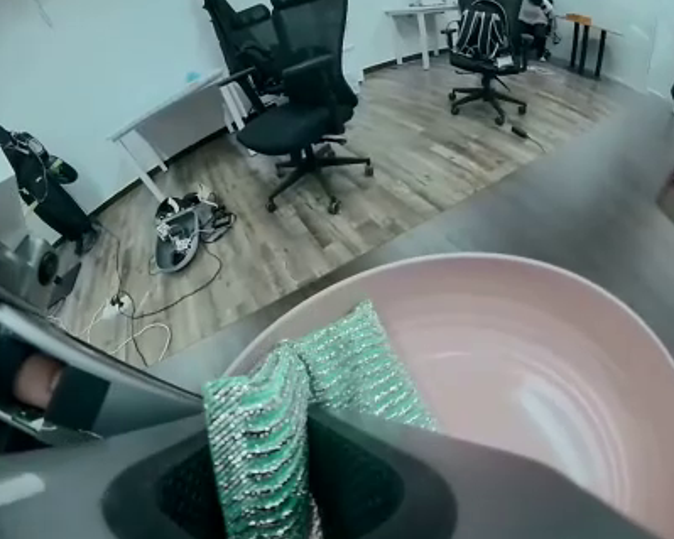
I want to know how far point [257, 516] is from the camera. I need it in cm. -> 6.1 cm
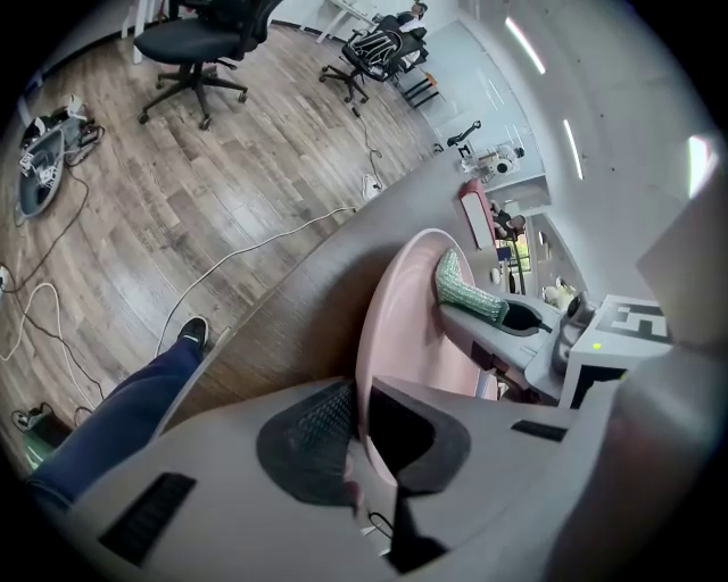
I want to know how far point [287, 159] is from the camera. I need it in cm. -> 83.0 cm
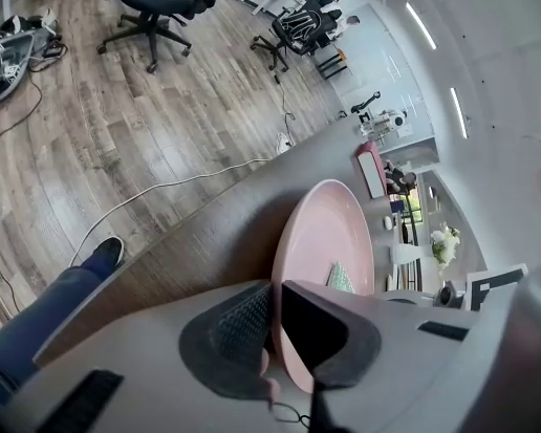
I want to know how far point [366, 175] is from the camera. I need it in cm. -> 46.0 cm
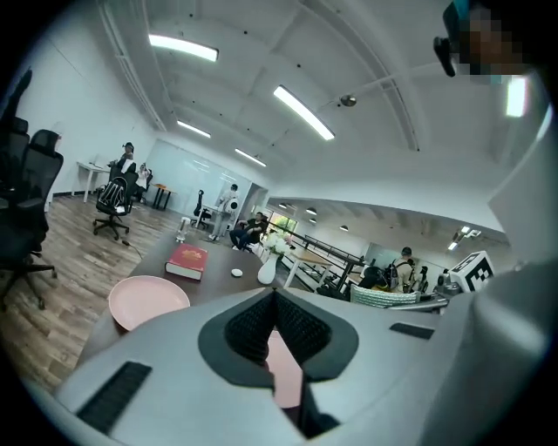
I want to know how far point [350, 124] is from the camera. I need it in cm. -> 212.6 cm
